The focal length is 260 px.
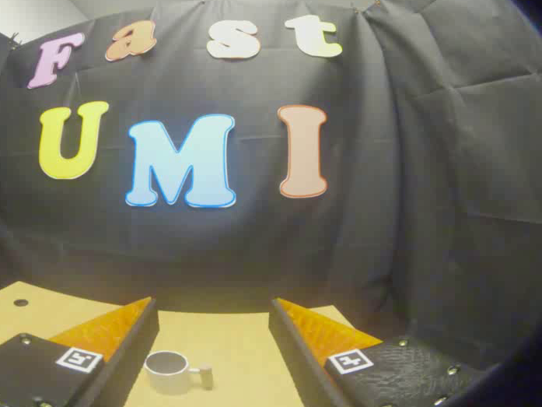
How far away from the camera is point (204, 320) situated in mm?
644

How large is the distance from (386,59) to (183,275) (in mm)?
1123

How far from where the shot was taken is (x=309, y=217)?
0.768m

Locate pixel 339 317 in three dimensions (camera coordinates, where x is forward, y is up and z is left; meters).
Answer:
(0.678, -0.376, -0.222)

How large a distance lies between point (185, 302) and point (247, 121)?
665 millimetres

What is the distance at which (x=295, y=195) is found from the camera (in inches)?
29.60

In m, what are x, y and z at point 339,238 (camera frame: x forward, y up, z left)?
(0.783, -0.120, -0.219)

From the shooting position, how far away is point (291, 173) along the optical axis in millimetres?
748

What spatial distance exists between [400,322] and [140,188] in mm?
1016

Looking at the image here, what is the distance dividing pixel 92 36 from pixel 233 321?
1343 mm

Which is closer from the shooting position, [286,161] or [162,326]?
[162,326]

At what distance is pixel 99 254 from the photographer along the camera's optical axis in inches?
27.42

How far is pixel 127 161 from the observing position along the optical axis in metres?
0.704

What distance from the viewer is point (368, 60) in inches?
29.93

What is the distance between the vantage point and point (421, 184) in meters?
0.720
